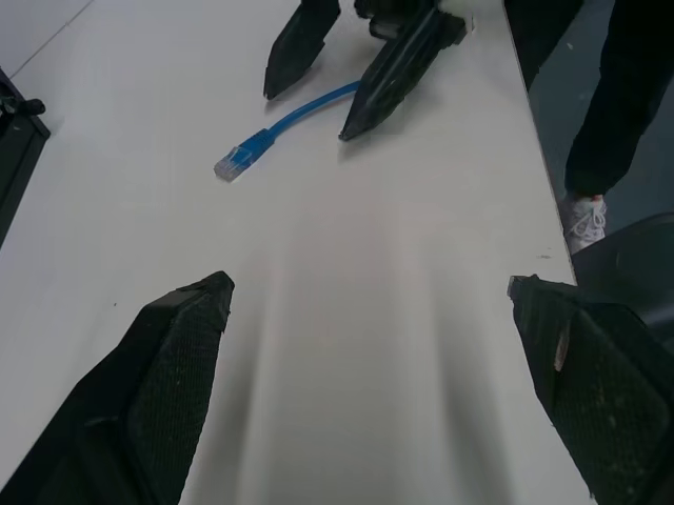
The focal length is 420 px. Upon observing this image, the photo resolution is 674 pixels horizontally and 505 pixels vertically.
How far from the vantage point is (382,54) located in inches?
8.12

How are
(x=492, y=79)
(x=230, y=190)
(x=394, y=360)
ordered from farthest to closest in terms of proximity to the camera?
(x=492, y=79) > (x=230, y=190) > (x=394, y=360)

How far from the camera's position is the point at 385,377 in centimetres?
15.7

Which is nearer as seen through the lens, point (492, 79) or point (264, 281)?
point (264, 281)

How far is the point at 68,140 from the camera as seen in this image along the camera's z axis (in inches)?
10.53

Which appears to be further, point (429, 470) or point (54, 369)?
point (54, 369)

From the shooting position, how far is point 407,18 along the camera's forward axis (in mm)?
212

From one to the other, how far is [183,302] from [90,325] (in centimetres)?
13.4

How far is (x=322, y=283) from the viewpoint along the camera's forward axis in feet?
0.603

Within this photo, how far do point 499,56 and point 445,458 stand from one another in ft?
0.807

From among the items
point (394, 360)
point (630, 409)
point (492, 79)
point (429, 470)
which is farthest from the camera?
point (492, 79)

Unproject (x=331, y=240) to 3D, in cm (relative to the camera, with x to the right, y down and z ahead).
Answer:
(-0.3, -0.7, 19.7)

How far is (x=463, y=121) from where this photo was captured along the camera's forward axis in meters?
0.236

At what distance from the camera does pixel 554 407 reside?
81 mm

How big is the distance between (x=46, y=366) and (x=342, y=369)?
127 millimetres

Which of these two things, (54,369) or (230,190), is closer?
(54,369)

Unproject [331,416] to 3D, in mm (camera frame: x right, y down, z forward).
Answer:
(-2, 59, 151)

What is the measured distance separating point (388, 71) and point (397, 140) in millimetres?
42

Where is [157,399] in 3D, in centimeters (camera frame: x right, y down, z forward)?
(-2.8, 2.3, 6.4)

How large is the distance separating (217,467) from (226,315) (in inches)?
2.95

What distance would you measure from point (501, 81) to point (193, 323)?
24.7cm

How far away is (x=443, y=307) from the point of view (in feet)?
0.562

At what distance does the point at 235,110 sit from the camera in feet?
0.863
